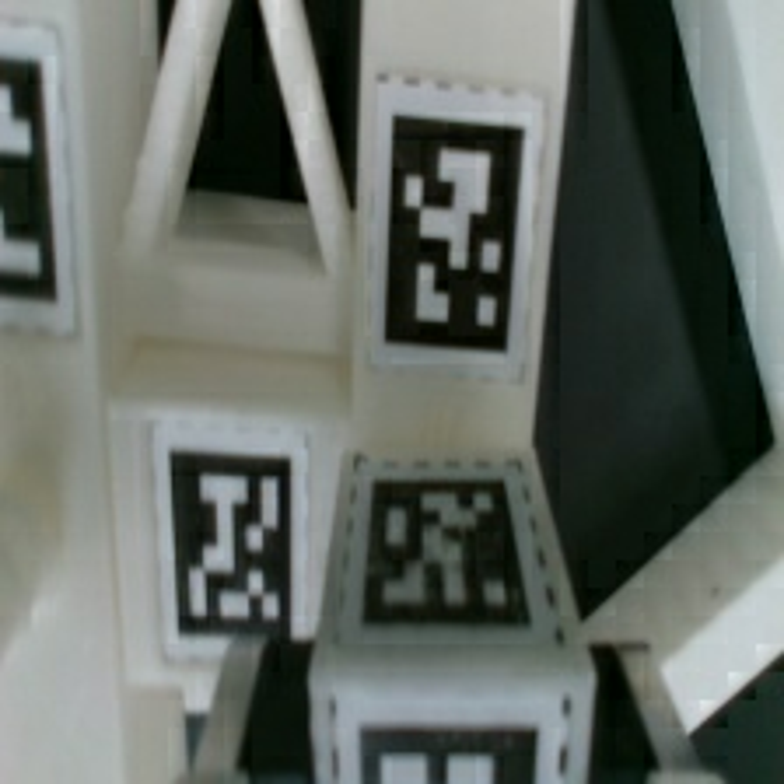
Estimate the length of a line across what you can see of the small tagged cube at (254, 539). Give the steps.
Actual span ≈ 2.4 cm
Opposite edges: (159, 539), (306, 539)
Apparent span = 306 - 159 = 147 px
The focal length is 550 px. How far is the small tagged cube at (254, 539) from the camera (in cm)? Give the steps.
Depth = focal length · actual span / apparent span = 550 · 2.4 / 147 = 9.0 cm
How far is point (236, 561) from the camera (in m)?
0.095
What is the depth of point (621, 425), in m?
0.200
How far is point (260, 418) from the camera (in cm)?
9.0
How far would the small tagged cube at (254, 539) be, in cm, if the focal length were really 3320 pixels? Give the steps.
Depth = focal length · actual span / apparent span = 3320 · 2.4 / 147 = 54.2 cm
